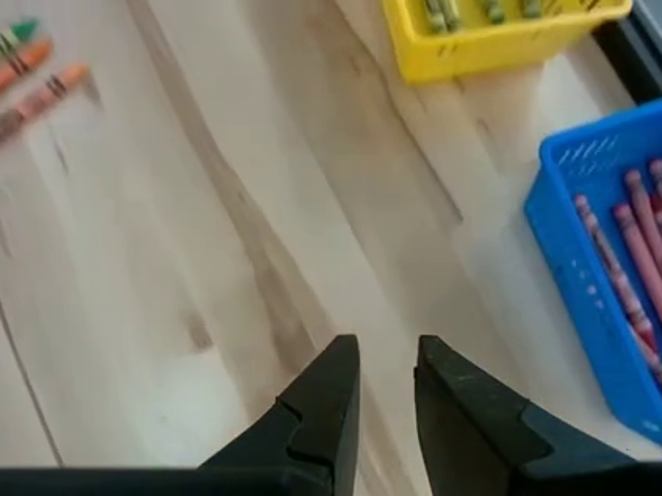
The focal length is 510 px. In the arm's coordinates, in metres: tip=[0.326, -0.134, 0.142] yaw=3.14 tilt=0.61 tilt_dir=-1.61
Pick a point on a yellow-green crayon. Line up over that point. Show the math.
Yellow-green crayon: pixel (0, 46)
Going straight down, the gripper lands at: (360, 388)
Offset right in the image ≈ -0.194 m
Offset up in the image ≈ 0.178 m
Image right, in the arm's axes = (cos(yaw), sin(yaw)) = (cos(3.14), sin(3.14)) = (-1.000, 0.002)
Image up, in the arm's axes = (-sin(yaw), cos(yaw)) = (-0.002, -1.000)
Move = offset right × image right + offset up × image up = -0.194 × (-1.000, 0.002) + 0.178 × (-0.002, -1.000) = (0.194, -0.178) m
Goal = tip + move = (0.326, -0.134) + (0.194, -0.178) = (0.520, -0.312) m
Length of the move = √(0.194² + (-0.178)²) = 0.263 m
Lined up before moving (within 0.02 m)? 0.263 ≥ 0.02, so no
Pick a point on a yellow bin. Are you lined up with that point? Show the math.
Yellow bin: pixel (484, 47)
Going straight down, the gripper lands at: (360, 388)
Offset right in the image ≈ 0.059 m
Offset up in the image ≈ 0.160 m
Image right, in the arm's axes = (cos(yaw), sin(yaw)) = (cos(3.14), sin(3.14)) = (-1.000, 0.002)
Image up, in the arm's axes = (-sin(yaw), cos(yaw)) = (-0.002, -1.000)
Move = offset right × image right + offset up × image up = 0.059 × (-1.000, 0.002) + 0.160 × (-0.002, -1.000) = (-0.059, -0.160) m
Goal = tip + move = (0.326, -0.134) + (-0.059, -0.160) = (0.267, -0.294) m
Length of the move = √((-0.059)² + (-0.160)²) = 0.171 m
Lined up (within 0.02 m)? 0.171 ≥ 0.02, so no
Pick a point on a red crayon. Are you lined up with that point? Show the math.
Red crayon: pixel (623, 212)
Going straight down, the gripper lands at: (360, 388)
Offset right in the image ≈ 0.141 m
Offset up in the image ≈ 0.092 m
Image right, in the arm's axes = (cos(yaw), sin(yaw)) = (cos(3.14), sin(3.14)) = (-1.000, 0.002)
Image up, in the arm's axes = (-sin(yaw), cos(yaw)) = (-0.002, -1.000)
Move = offset right × image right + offset up × image up = 0.141 × (-1.000, 0.002) + 0.092 × (-0.002, -1.000) = (-0.141, -0.092) m
Goal = tip + move = (0.326, -0.134) + (-0.141, -0.092) = (0.185, -0.226) m
Length of the move = √((-0.141)² + (-0.092)²) = 0.168 m
Lined up (within 0.02 m)? 0.168 ≥ 0.02, so no
